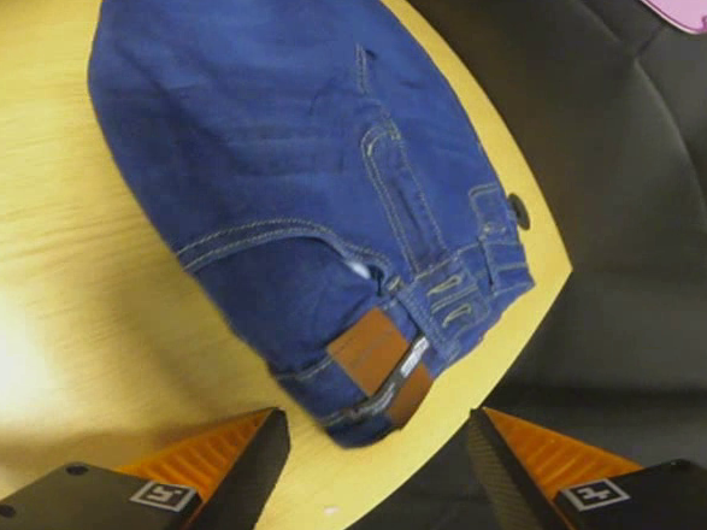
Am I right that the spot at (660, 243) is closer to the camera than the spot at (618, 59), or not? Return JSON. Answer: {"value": false}
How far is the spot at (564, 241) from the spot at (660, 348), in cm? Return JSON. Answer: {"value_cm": 24.0}
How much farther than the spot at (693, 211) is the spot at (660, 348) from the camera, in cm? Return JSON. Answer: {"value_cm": 8.2}
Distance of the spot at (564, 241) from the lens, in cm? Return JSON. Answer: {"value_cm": 52.3}
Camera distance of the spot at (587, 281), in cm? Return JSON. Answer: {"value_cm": 49.6}
